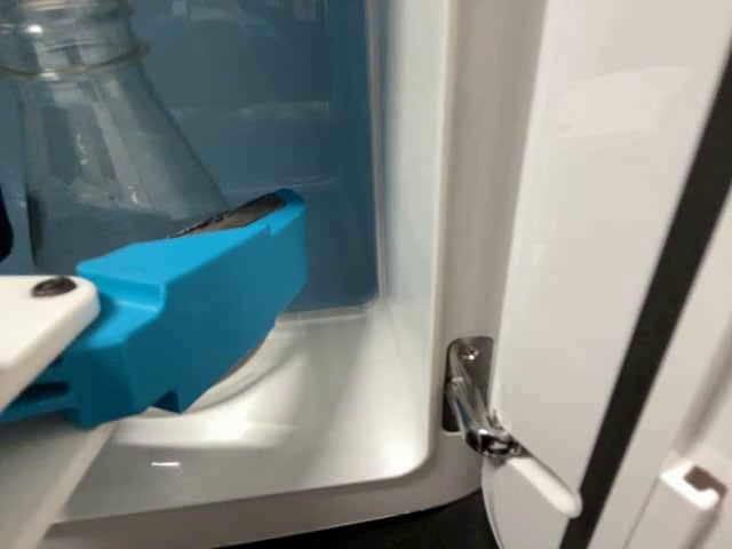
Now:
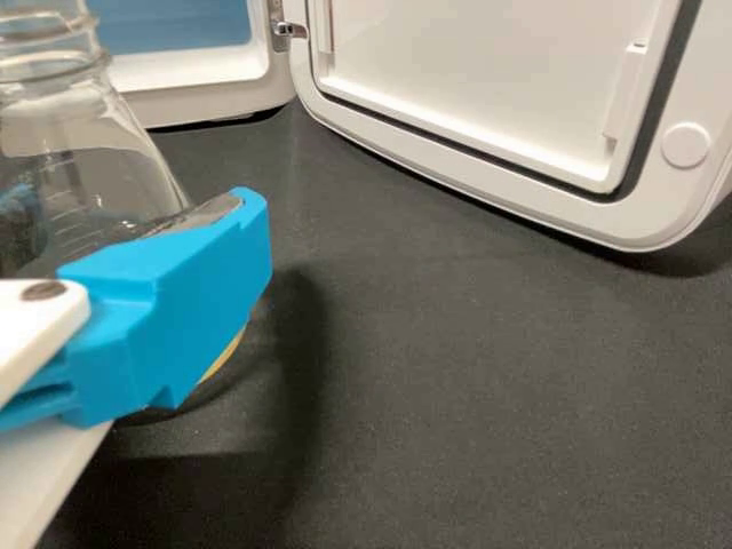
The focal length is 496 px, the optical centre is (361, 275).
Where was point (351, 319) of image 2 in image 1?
out of view
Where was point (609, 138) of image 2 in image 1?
out of view
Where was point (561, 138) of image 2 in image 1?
out of view
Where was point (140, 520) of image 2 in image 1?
out of view
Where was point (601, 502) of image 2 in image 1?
out of view
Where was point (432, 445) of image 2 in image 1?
out of view
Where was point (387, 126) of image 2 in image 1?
out of view
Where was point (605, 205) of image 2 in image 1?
out of view
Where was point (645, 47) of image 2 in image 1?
out of view
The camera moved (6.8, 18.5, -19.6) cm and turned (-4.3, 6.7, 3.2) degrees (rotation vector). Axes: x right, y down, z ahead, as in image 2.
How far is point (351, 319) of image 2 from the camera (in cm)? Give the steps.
Match in image 1: out of view, so can't triangulate
Depth by eye ~ 20.1 cm
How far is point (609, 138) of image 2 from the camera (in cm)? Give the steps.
Match in image 1: out of view, so can't triangulate
Depth by eye ~ 19.5 cm
